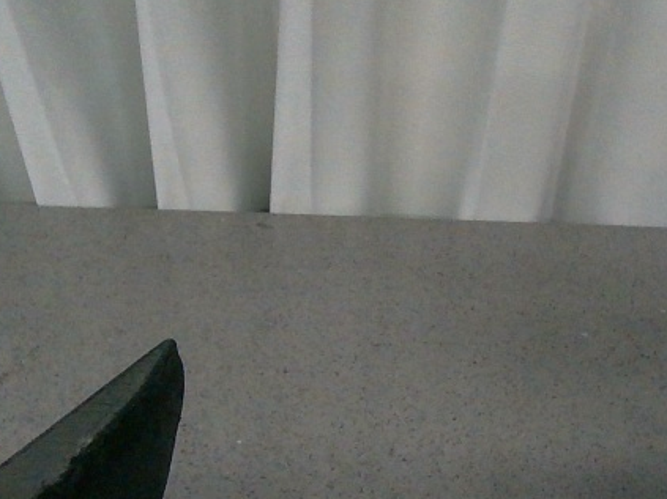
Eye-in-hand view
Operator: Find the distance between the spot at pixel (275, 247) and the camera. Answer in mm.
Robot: Roughly 625 mm.
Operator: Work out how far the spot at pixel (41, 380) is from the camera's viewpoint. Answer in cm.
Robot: Looks like 47.8 cm.
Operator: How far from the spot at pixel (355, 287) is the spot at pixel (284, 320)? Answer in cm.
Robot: Around 7.6 cm, point to point.
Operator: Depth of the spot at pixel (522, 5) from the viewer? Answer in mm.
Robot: Estimated at 534 mm.
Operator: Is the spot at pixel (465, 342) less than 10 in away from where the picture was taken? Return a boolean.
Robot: false
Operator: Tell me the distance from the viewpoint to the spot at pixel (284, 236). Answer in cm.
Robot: The spot at pixel (284, 236) sits about 64.2 cm away.
